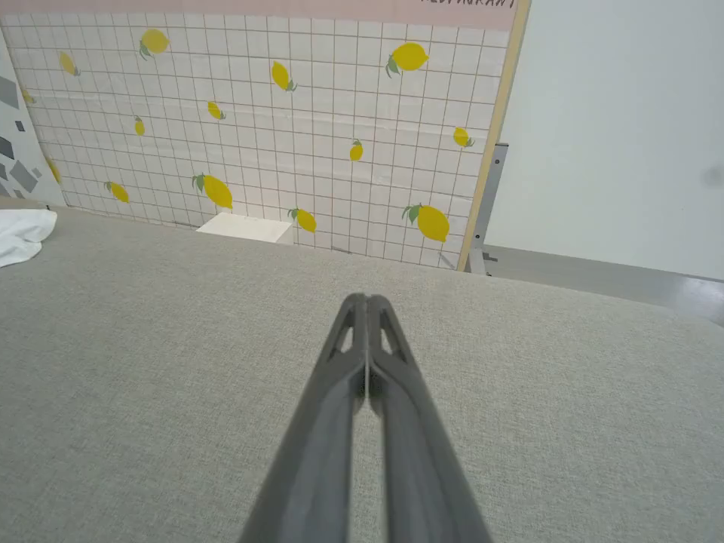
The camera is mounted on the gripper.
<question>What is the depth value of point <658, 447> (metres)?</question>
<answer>approx. 0.265 metres</answer>
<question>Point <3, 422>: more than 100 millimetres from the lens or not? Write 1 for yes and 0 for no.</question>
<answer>1</answer>
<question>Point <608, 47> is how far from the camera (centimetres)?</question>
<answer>approx. 81.9 centimetres</answer>
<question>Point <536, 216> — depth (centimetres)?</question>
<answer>approx. 104.9 centimetres</answer>
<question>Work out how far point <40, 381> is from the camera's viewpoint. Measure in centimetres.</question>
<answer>approx. 25.9 centimetres</answer>
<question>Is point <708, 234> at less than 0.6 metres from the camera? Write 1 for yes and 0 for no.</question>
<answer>0</answer>
